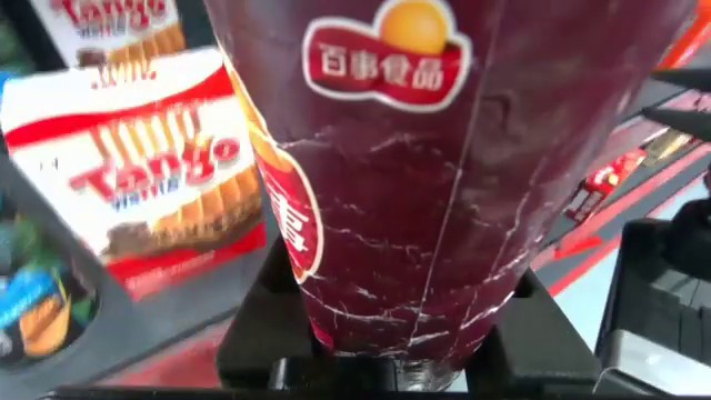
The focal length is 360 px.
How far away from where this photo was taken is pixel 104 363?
215mm

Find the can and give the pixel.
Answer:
(446, 167)

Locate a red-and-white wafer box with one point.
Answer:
(132,190)

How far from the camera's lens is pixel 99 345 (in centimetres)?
21.9

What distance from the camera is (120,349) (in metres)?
0.22

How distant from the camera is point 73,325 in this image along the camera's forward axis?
21.2 cm
